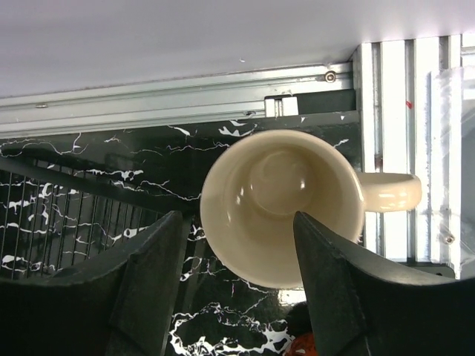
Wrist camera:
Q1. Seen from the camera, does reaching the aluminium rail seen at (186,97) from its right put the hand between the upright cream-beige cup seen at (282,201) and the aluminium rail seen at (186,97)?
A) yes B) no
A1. A)

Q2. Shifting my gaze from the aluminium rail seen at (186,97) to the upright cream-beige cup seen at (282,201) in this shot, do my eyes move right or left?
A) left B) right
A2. B)

